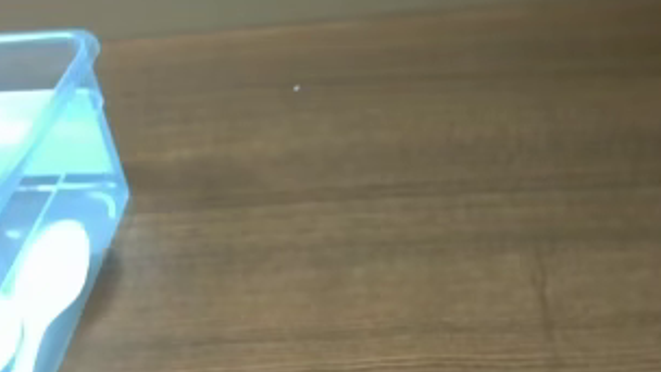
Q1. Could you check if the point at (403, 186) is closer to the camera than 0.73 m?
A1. yep

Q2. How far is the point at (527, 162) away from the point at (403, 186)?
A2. ~0.076 m

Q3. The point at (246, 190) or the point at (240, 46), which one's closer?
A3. the point at (246, 190)

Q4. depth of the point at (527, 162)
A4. ~0.416 m

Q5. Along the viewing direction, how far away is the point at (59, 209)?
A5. ~0.416 m

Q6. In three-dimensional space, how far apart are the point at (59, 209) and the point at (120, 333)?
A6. ~0.105 m

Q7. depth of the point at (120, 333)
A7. ~0.347 m

